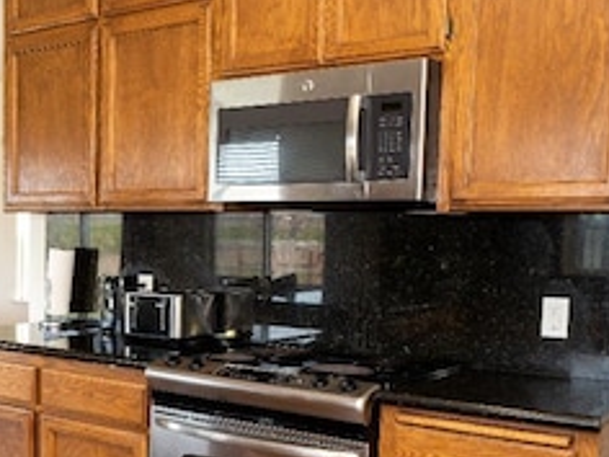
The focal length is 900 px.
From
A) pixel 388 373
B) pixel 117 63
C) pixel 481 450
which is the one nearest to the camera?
pixel 481 450

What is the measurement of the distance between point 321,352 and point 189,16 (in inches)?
50.1

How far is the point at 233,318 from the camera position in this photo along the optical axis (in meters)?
3.44

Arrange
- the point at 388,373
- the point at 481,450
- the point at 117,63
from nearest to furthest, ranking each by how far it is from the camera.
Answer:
1. the point at 481,450
2. the point at 388,373
3. the point at 117,63

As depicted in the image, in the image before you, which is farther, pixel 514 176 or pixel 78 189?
pixel 78 189

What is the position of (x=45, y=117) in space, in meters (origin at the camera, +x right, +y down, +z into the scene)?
(-1.06, -0.46, 3.63)

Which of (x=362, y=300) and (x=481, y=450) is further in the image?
(x=362, y=300)

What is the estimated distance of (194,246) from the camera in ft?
12.0

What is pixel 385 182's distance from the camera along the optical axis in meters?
2.82

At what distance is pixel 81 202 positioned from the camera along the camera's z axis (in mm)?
3525

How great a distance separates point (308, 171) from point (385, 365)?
2.22ft

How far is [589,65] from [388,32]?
0.58 metres

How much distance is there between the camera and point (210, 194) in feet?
10.5

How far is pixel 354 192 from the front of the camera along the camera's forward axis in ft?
9.43

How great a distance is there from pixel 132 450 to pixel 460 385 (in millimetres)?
1079

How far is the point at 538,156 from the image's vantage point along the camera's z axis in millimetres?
2651

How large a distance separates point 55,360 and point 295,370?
0.91 metres

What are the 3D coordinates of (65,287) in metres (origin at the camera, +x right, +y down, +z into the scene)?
(-1.03, 0.25, 3.80)

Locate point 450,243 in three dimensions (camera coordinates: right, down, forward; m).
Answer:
(0.45, 0.06, 3.12)

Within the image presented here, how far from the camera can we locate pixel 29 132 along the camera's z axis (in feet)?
12.1

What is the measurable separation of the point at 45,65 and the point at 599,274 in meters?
2.18

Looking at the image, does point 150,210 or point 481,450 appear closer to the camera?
point 481,450

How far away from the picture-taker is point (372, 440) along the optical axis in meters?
2.55
